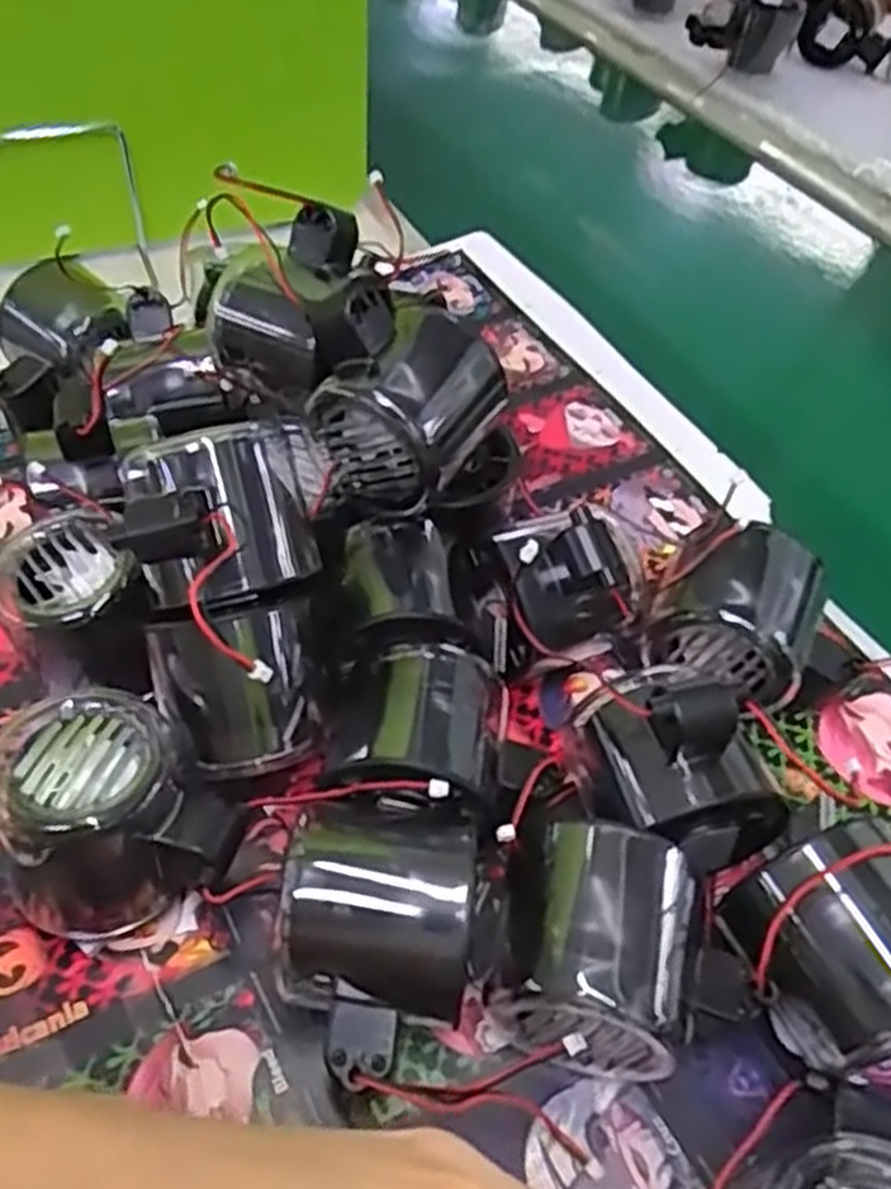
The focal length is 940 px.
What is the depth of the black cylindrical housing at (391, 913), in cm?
27.8
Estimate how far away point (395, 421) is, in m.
0.315
